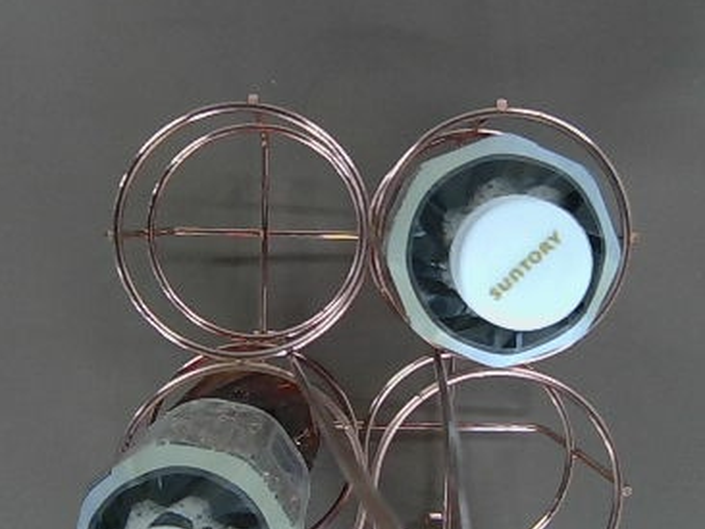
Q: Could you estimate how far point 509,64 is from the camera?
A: Around 42.0 centimeters.
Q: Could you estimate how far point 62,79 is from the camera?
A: Around 42.0 centimeters.
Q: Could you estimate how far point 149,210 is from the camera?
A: Around 42.2 centimeters.
